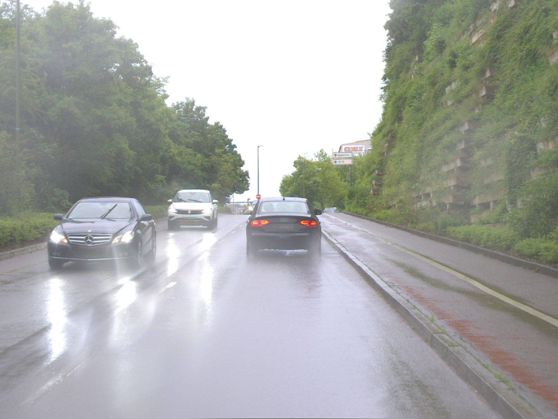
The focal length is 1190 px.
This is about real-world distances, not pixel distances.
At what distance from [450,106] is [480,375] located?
39.6 m

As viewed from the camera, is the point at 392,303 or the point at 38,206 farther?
the point at 38,206

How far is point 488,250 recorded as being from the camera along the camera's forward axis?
83.5ft

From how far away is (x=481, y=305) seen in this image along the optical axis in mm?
14546

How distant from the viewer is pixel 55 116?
135 ft

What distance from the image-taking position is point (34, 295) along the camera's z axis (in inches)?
660

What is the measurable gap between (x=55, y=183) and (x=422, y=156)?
17.0 meters

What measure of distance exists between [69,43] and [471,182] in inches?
609

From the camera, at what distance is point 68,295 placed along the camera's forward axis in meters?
17.2

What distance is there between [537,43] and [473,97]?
825 cm

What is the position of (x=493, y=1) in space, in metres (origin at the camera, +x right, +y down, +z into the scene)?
(7.86, -7.59, 43.81)

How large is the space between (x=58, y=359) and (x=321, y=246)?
1674 centimetres

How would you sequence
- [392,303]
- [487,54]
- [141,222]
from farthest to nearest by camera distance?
[487,54], [141,222], [392,303]

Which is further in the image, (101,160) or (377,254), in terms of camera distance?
(101,160)

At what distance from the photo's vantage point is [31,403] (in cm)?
847

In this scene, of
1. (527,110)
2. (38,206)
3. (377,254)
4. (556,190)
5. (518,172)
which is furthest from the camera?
(38,206)

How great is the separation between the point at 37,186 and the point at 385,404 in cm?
3077

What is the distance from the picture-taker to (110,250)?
2358cm

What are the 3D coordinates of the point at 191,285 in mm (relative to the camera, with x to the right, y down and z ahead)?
(-1372, 1191, 18838)

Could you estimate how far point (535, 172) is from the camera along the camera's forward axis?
27029 mm

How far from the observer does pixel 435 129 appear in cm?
4770

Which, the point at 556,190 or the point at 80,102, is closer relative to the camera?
the point at 556,190

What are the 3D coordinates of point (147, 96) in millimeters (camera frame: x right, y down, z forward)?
(-5744, -4900, 52176)
